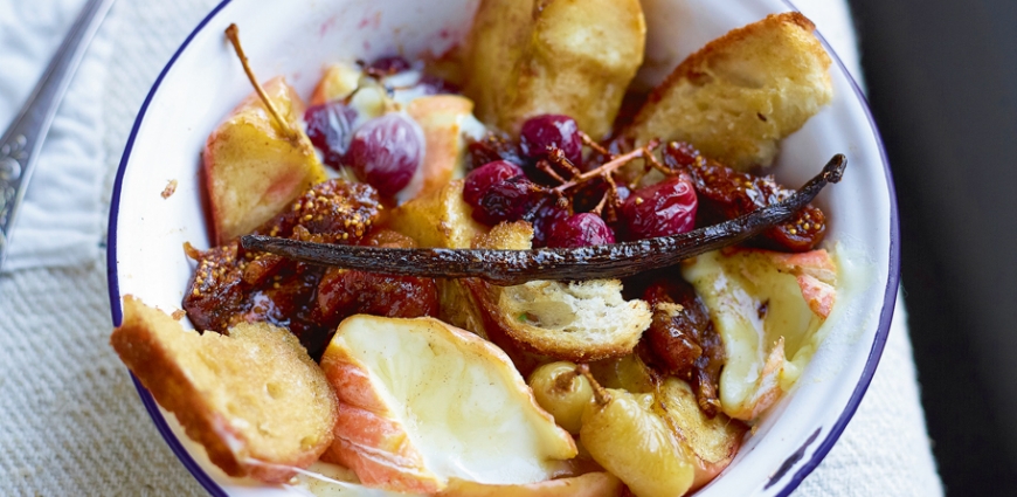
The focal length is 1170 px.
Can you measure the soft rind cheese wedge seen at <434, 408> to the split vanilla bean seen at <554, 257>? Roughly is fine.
It's about 45 mm.
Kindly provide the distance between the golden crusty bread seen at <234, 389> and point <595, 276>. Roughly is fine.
Straight line: 89 mm.
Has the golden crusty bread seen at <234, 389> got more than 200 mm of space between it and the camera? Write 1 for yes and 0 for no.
1
